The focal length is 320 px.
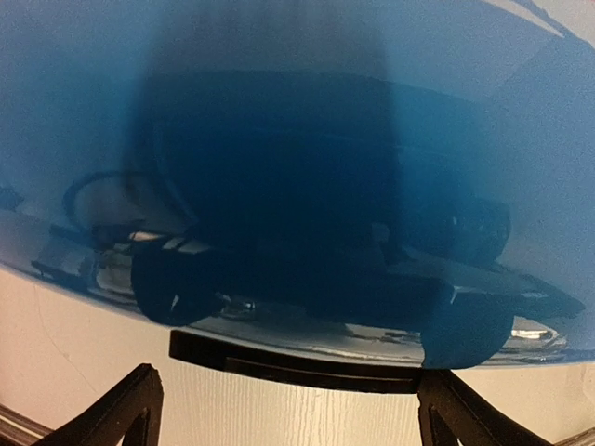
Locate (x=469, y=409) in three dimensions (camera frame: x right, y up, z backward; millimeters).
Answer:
(44, -46, -61)

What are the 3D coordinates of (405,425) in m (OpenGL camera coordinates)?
(0.111, -0.195, -0.253)

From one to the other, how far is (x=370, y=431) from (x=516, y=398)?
16.9 centimetres

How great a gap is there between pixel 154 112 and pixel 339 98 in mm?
117

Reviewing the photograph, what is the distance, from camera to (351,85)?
176mm

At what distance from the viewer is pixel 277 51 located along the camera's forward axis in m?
0.17

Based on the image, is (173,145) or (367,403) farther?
(367,403)

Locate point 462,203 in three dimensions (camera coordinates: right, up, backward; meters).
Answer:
(0.107, 0.013, -0.180)

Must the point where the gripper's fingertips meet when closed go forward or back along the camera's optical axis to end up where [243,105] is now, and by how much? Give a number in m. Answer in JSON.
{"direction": "forward", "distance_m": 0.087}

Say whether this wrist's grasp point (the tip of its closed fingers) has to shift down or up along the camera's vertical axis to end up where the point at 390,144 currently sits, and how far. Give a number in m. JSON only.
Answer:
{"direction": "up", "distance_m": 0.099}

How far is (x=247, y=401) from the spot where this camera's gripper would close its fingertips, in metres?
0.20

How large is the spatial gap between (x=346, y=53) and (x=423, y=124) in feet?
0.21

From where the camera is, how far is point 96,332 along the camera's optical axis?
0.27 metres

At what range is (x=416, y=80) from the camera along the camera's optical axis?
17.4 centimetres

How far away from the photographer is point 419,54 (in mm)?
171

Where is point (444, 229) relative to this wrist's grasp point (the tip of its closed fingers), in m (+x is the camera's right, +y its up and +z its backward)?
(0.096, 0.049, -0.089)

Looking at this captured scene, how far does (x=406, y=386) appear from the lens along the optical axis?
87 mm

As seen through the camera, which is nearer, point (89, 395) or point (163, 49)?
point (163, 49)

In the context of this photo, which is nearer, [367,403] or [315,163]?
[315,163]

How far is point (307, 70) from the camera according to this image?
0.18 meters

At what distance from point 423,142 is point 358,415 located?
0.791 ft

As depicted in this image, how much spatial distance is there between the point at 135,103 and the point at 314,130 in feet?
0.39

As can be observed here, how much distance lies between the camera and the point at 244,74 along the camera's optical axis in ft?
0.58

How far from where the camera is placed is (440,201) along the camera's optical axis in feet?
0.59
